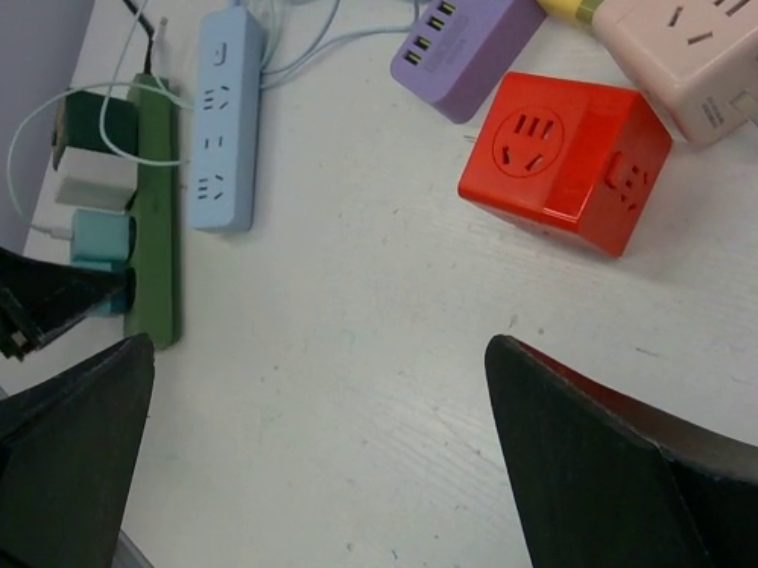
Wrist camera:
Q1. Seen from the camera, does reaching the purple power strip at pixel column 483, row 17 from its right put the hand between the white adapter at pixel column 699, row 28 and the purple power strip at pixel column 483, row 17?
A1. yes

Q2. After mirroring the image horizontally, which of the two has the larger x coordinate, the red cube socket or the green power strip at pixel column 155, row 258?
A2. the green power strip

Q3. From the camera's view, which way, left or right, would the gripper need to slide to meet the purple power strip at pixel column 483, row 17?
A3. right

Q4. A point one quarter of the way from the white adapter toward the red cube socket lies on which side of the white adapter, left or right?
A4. left

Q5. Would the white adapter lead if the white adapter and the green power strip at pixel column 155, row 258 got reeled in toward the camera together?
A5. yes

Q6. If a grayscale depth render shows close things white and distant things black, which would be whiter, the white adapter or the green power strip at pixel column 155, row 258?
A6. the white adapter

